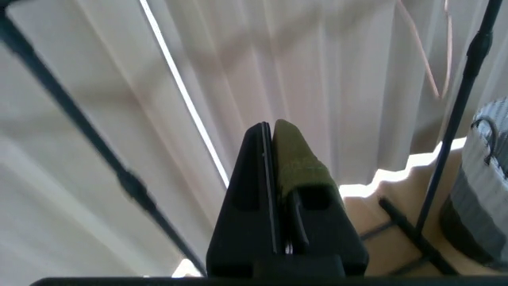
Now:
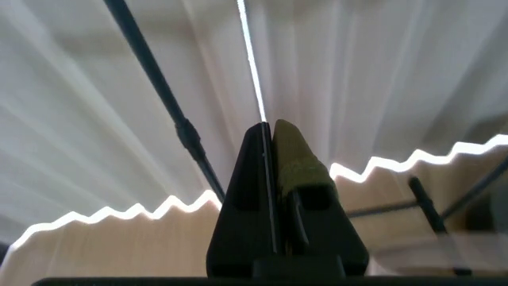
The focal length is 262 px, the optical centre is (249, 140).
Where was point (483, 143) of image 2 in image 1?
[432, 151]
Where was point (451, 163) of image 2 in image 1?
[409, 177]
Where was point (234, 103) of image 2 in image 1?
[189, 159]
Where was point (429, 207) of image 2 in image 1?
[405, 222]
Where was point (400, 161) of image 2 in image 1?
[366, 184]
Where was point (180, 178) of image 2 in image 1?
[149, 253]
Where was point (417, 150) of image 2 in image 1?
[378, 170]
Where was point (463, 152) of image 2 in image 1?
[416, 166]
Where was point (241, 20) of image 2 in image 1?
[176, 79]
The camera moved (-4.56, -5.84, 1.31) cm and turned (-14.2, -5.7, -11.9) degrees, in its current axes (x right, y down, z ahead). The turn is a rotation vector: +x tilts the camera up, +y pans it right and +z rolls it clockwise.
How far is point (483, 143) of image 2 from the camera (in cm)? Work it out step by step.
In image 1: (432, 151)
Lens distortion: too large to triangulate
Depth by eye ≈ 111.0 cm
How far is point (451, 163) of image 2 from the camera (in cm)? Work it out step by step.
In image 1: (409, 177)
Lens distortion: small
Corrected for the turn = (409, 177) rotated by (14.2, 5.7, 11.9) degrees = (438, 149)
Parallax in y = 149 − 163 = -14 px
Pixels from centre = 149 − 140 = 9 px
Depth = (focal length × move down − pixels from centre × move ahead) / parallax = (262 × (-5.84) − 9 × 1.31) / (-14) = (-1530.08 − 11.79) / (-14) = -1541.87 / (-14) = 110.1 cm
